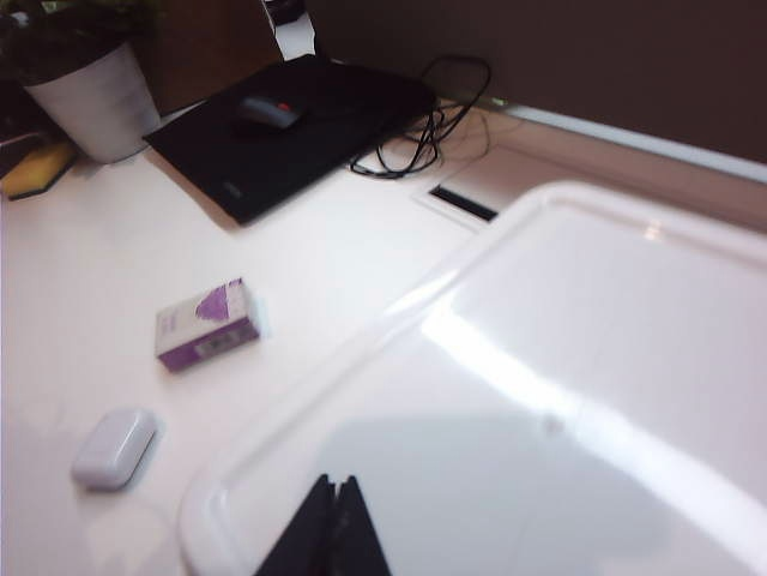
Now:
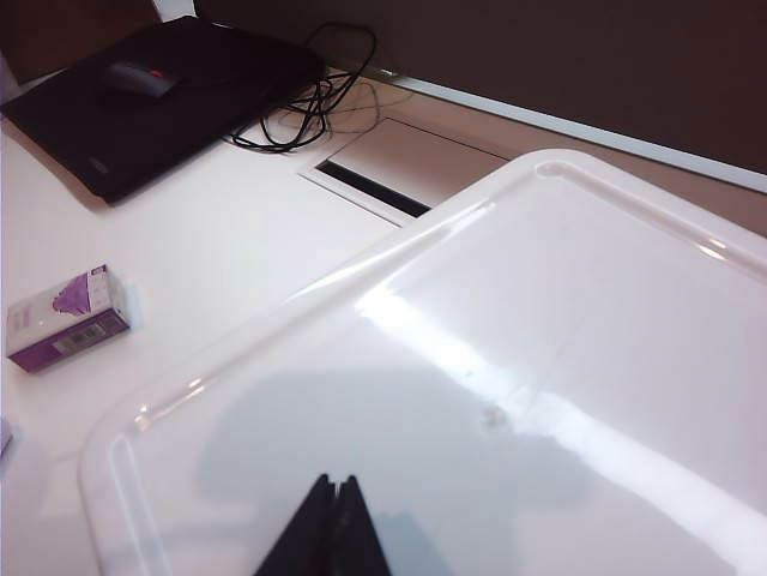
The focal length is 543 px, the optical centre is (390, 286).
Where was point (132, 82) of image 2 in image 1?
[262, 115]
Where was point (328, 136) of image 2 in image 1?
[440, 163]
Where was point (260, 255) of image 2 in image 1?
[377, 274]
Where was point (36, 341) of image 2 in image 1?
[180, 344]
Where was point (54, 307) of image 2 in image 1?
[197, 314]
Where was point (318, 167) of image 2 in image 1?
[430, 192]
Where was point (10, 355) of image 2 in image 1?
[158, 356]
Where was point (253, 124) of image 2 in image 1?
[369, 152]
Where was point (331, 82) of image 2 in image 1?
[443, 112]
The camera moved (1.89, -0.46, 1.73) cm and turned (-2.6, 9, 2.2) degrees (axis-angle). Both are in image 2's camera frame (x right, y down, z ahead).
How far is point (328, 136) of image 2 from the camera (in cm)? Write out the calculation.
Same point in image 1: (440, 163)
Lens distortion: small
With the camera's turn undone = (440, 163) rotated by (2.6, -9, -2.2) degrees = (349, 137)
Parallax in x = 349 - 328 = 21 px
Pixels from centre = 349 - 390 = -41 px
Depth = (focal length · move right - pixels from centre · move ahead) / parallax = (543 · 1.89 - (-41) · 1.73) / 21 = (1026.27 - (-70.93)) / 21 = 1097.2 / 21 = 52.2 cm
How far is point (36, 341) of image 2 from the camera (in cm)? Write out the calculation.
Same point in image 1: (180, 344)
Lens distortion: small
With the camera's turn undone = (180, 344) rotated by (2.6, -9, -2.2) degrees = (78, 333)
Parallax in x = 78 - 36 = 42 px
Pixels from centre = 78 - 390 = -312 px
Depth = (focal length · move right - pixels from centre · move ahead) / parallax = (543 · 1.89 - (-312) · 1.73) / 42 = (1026.27 - (-539.76)) / 42 = 1566.03 / 42 = 37.3 cm
